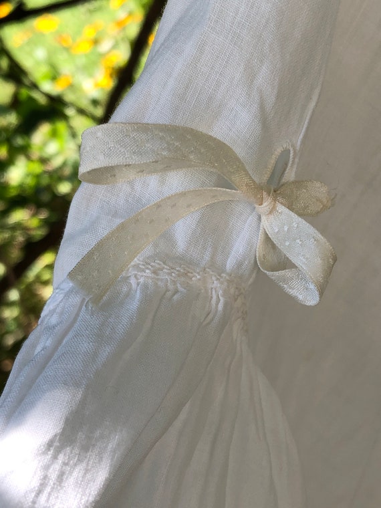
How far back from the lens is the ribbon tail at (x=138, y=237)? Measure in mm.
371 mm
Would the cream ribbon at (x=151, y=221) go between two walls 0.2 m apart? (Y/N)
Y
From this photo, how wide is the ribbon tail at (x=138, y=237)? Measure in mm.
13 mm
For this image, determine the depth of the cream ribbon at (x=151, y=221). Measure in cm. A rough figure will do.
37 cm
